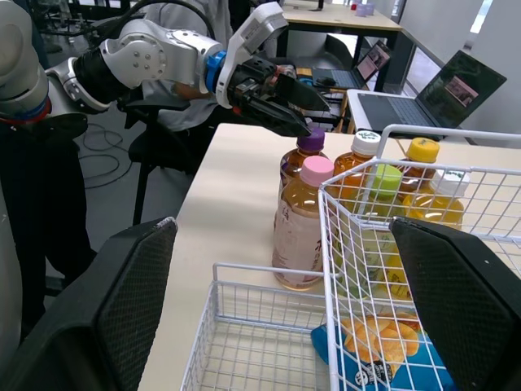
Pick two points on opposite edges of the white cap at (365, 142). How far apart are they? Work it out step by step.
Actual size: about 2.7 cm
Edge pixels: (362, 154), (369, 131)
Size in pixels = sqrt((369 - 362)^2 + (154 - 131)^2) = 24 px
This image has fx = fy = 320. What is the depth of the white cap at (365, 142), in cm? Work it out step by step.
Depth = focal length * actual size / size in pixels = 320 * 2.7 / 24 = 36.0 cm
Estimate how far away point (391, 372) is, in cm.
19.9
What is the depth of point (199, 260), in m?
0.377
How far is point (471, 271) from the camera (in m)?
0.066
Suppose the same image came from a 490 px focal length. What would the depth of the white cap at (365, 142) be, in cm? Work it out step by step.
Depth = focal length * actual size / size in pixels = 490 * 2.7 / 24 = 55.1 cm
